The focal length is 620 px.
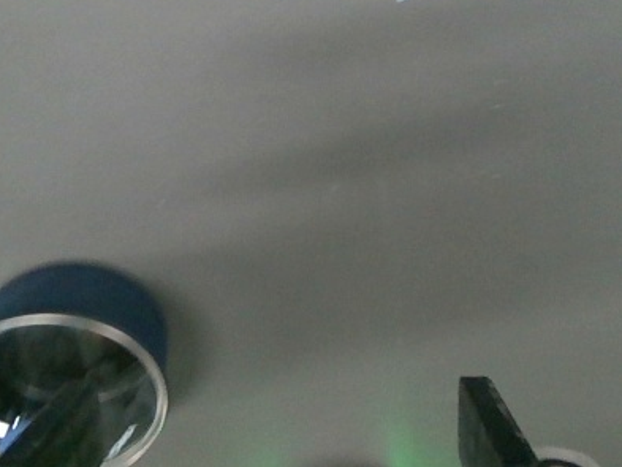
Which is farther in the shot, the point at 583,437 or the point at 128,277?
the point at 583,437

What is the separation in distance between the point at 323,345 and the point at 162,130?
0.866ft

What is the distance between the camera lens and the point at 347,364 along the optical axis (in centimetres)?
62.6

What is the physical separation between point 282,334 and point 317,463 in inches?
7.12

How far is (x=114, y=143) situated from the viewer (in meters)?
0.482

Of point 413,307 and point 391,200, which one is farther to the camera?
point 413,307

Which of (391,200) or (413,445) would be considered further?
(413,445)

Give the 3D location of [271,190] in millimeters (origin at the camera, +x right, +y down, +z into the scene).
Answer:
(-33, -37, 520)

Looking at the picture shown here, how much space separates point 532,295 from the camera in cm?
61.5

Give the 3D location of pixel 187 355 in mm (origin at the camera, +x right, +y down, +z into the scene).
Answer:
(-117, 114, 593)

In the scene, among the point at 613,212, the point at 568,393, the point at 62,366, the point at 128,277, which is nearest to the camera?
the point at 62,366

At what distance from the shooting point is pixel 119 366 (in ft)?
1.657

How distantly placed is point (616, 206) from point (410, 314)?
0.222m

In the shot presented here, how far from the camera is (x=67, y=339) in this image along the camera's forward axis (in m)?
0.484

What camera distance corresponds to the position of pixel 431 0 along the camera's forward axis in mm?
460

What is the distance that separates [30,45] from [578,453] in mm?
724

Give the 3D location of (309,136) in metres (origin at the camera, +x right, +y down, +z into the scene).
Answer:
(-0.001, -0.080, 0.501)

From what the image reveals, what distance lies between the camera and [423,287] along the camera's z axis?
59.2 centimetres

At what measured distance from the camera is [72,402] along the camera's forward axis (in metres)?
0.141

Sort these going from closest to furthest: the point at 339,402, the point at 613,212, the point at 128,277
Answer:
1. the point at 128,277
2. the point at 613,212
3. the point at 339,402

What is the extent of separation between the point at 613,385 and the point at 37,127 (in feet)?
2.122

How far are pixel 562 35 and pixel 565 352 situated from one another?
1.124 ft

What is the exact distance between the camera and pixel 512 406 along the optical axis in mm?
688
